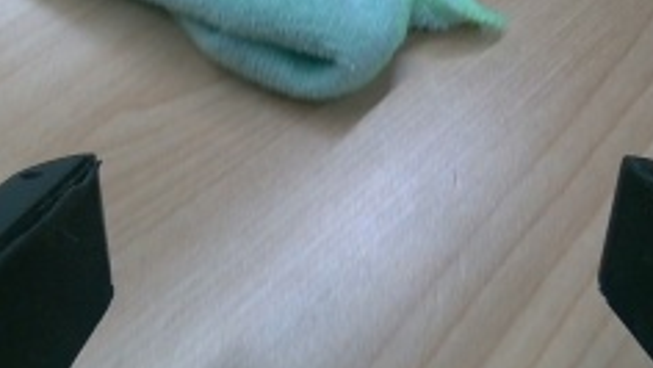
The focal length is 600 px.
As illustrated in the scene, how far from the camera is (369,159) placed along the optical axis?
175 mm

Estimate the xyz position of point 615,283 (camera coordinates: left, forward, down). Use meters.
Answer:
(-0.047, 0.099, 0.016)

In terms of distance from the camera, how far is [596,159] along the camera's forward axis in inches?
6.91

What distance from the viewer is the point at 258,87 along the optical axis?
187 mm

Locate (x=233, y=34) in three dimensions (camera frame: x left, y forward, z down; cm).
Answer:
(2.7, 17.7, -4.4)

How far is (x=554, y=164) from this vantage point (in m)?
0.17

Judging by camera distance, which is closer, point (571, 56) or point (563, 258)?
point (563, 258)

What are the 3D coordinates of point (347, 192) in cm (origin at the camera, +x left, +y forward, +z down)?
(-0.6, 16.9, 0.2)

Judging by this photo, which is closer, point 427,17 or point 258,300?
point 258,300

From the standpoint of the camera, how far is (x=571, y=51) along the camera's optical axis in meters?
0.20

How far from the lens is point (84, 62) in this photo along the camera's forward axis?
0.19 m

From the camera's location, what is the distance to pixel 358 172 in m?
0.17

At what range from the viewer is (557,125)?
0.18m

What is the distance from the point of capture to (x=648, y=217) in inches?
3.53

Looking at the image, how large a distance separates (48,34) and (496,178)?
0.493 ft

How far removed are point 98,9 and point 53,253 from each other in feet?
0.47

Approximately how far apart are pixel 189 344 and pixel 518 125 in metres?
0.11

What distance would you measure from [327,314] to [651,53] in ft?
0.45

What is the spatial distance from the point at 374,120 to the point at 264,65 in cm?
3.7

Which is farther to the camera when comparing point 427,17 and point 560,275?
point 427,17

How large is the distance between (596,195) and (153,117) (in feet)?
0.43
